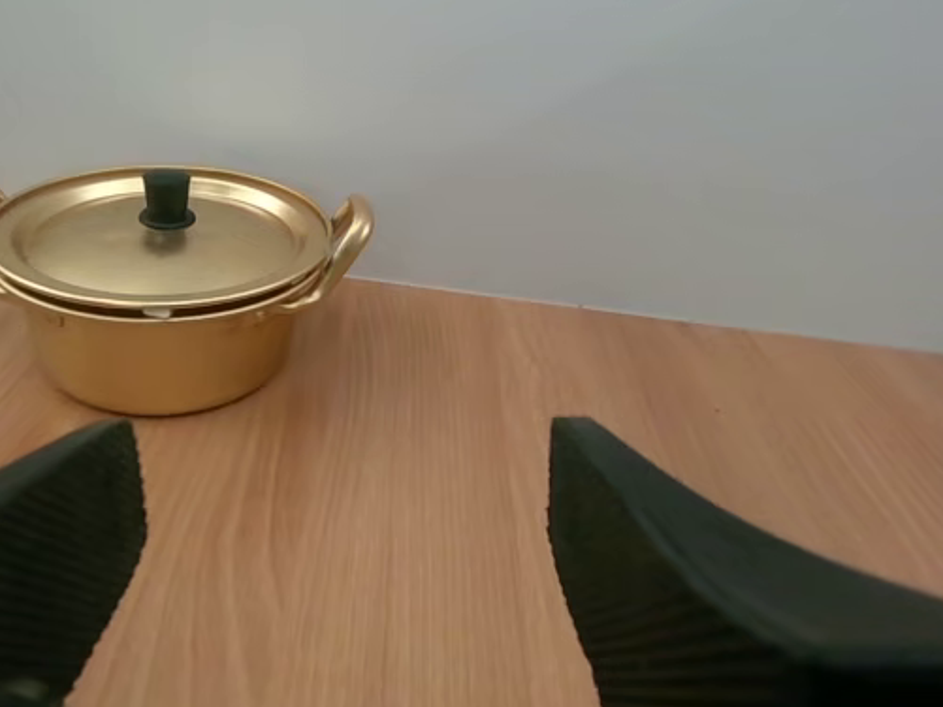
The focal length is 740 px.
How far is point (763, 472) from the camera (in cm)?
37.7
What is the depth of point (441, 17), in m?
0.434
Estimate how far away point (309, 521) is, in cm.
31.1
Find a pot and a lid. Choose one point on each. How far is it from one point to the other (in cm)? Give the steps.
Pot: at (157, 354), depth ~ 33.7 cm
Lid: at (93, 245), depth ~ 35.7 cm
Gap across the image ~ 6.4 cm
Depth gap = 35.7 - 33.7 = 2.0 cm
Straight-line distance = sqrt(gap across the image**2 + depth gap**2) = sqrt(6.4**2 + 2.0**2) = 6.7 cm
